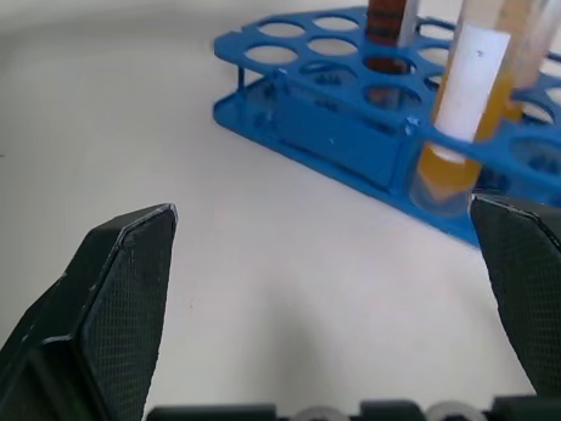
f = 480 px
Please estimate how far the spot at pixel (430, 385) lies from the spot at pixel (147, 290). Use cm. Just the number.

11.5

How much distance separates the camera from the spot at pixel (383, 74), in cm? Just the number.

23.8

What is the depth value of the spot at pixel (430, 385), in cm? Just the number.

16.1

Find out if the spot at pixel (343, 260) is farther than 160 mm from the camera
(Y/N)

Y.

